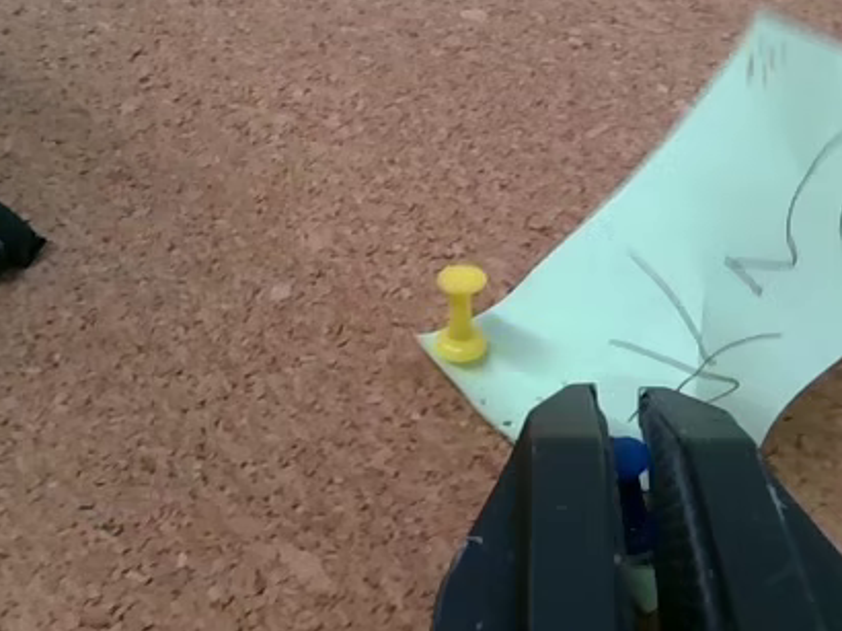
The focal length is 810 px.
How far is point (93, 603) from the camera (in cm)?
9.4
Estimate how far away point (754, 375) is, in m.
0.109
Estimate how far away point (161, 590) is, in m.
0.095
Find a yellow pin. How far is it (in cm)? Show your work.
Location: (461, 311)
Edges: (462, 266), (462, 364)
Size in the image = 364 - 266 = 98 px
Real size ≈ 1.4 cm
Distance = focal length · real size / size in the image = 810 · 1.4 / 98 = 11.6 cm
